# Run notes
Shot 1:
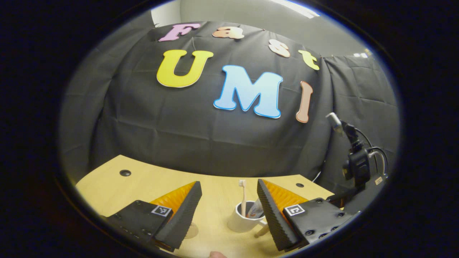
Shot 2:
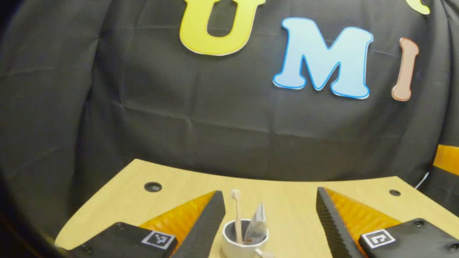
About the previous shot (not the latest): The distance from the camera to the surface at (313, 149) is 801 mm.
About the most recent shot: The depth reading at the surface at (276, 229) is 431 mm.
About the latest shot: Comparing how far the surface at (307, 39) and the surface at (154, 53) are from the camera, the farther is the surface at (154, 53).
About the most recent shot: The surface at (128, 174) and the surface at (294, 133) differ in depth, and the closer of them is the surface at (128, 174).
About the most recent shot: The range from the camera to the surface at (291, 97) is 706 mm.
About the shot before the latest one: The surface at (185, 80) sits 598 mm from the camera.
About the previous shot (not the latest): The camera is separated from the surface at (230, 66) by 620 mm.
